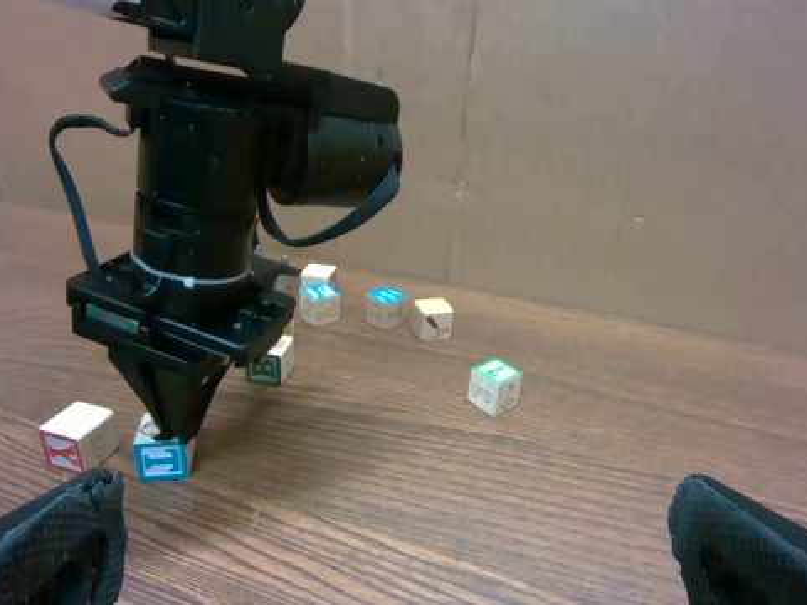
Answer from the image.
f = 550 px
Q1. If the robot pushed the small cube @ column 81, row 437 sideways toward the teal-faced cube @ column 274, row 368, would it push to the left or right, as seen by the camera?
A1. right

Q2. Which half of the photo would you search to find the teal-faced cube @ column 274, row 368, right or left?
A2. left

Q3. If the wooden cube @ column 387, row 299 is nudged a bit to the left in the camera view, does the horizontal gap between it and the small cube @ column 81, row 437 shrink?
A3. yes

